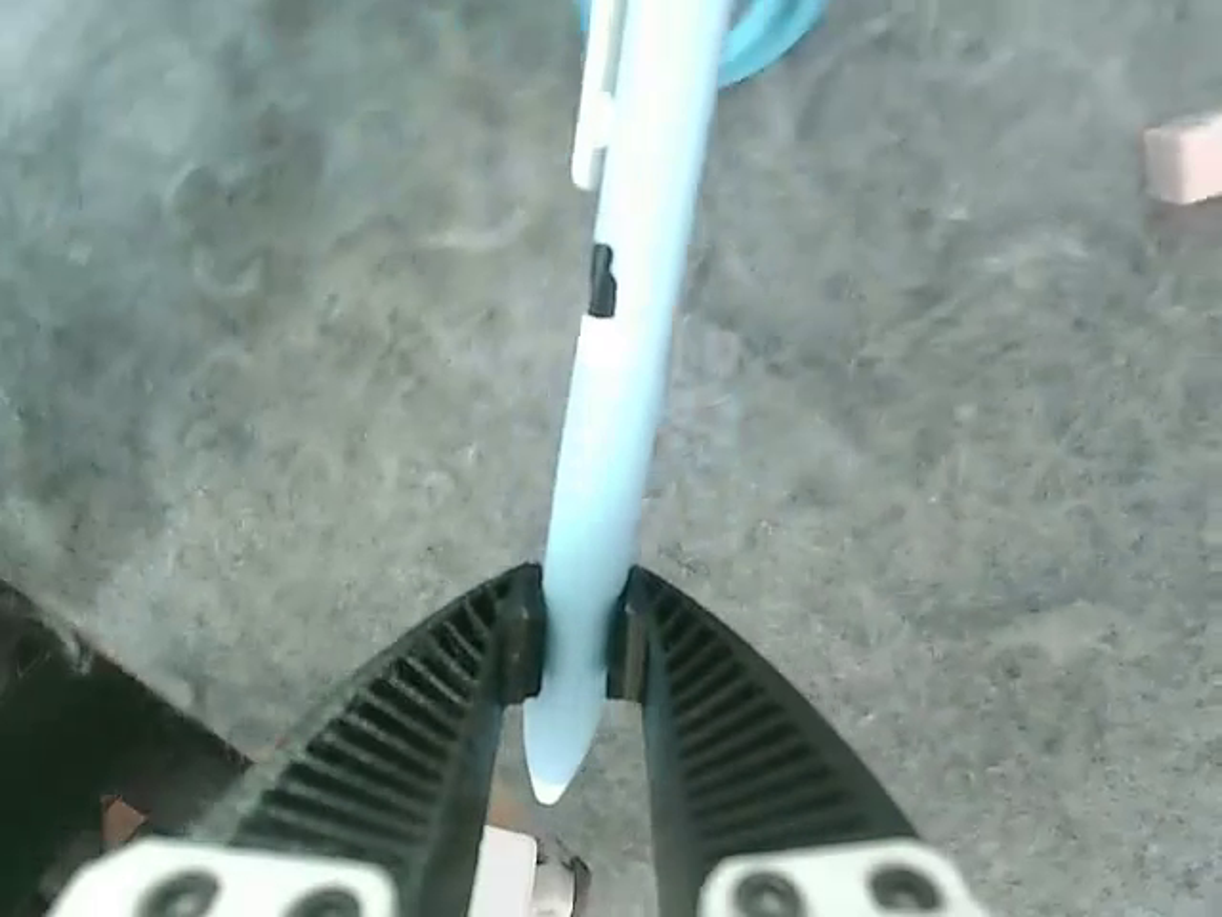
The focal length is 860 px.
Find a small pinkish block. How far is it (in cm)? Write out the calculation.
Location: (1188, 153)
Edges: (1182, 119), (1182, 205)
Size in pixels = 205 − 119 = 86 px
True size ≈ 1.9 cm
Distance = focal length × true size / size in pixels = 860 × 1.9 / 86 = 19.0 cm
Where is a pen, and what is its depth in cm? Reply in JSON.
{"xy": [640, 287], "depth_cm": 11.5}
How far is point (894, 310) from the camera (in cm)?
21.3
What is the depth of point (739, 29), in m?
0.187
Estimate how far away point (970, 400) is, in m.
0.223
